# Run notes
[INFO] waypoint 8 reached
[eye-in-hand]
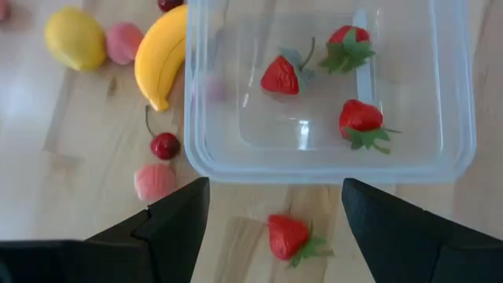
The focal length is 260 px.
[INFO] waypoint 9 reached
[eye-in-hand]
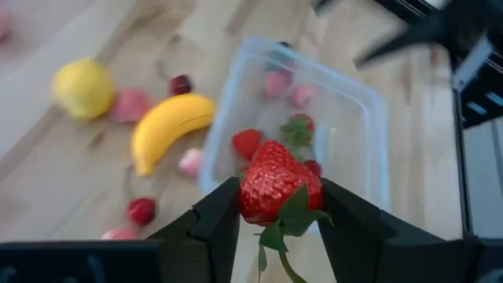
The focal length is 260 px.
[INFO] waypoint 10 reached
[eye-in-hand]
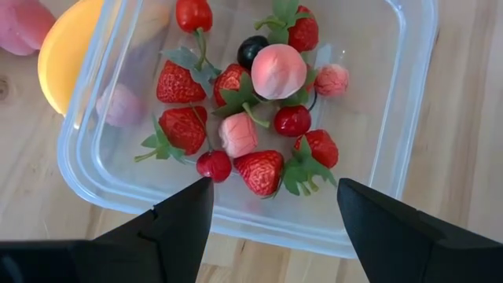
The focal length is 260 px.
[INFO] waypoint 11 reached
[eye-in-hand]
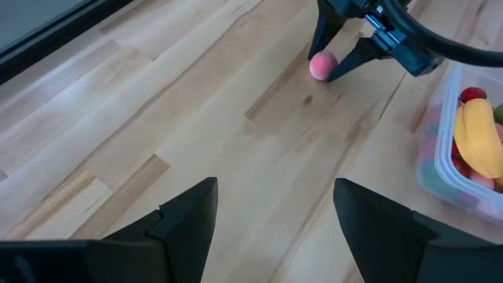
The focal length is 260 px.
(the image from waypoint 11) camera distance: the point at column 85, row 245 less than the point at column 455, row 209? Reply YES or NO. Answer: YES.
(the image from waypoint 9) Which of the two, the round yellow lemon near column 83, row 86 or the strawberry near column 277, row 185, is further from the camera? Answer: Probably the round yellow lemon.
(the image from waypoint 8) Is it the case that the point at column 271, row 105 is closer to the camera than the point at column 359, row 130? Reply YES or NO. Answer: NO.
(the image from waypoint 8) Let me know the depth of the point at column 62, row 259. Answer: Maybe 35 millimeters.
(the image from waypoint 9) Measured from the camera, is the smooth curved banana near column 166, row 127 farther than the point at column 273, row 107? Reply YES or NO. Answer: NO.
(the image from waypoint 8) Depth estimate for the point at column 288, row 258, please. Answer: Depth: 193 millimeters.
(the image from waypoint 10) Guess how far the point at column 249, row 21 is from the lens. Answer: The depth is 194 millimeters.
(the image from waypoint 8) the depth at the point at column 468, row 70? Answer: It's roughly 217 millimeters from the lens.
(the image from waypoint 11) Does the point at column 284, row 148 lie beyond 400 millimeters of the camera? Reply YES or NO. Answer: NO.
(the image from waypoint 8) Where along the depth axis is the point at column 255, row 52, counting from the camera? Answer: Estimated at 225 millimeters.
